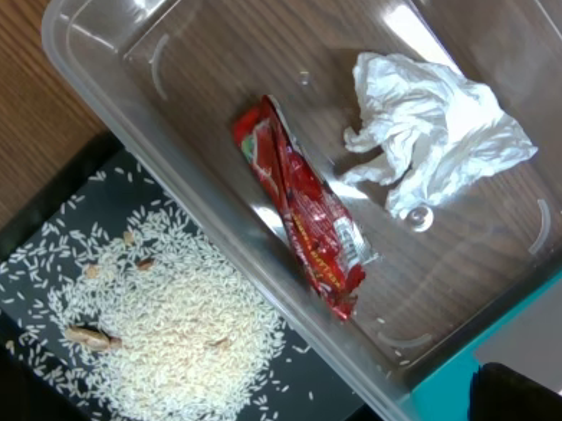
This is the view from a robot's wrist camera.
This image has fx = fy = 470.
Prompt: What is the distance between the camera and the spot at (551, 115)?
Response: 30.2 centimetres.

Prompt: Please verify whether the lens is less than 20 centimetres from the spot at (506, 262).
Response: No.

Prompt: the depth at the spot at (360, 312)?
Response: 32.8 centimetres.

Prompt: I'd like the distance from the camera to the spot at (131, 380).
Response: 31.3 centimetres.

